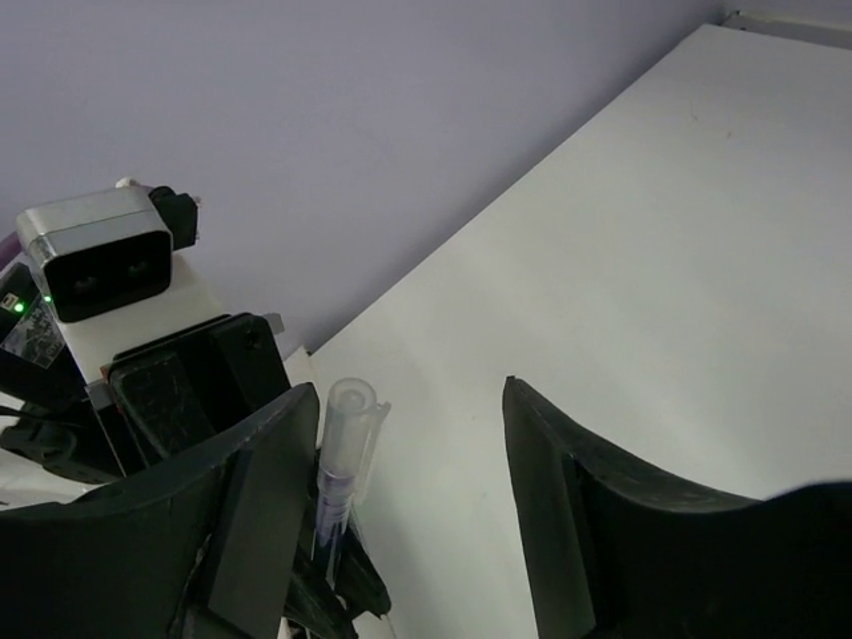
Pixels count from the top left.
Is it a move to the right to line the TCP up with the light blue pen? No.
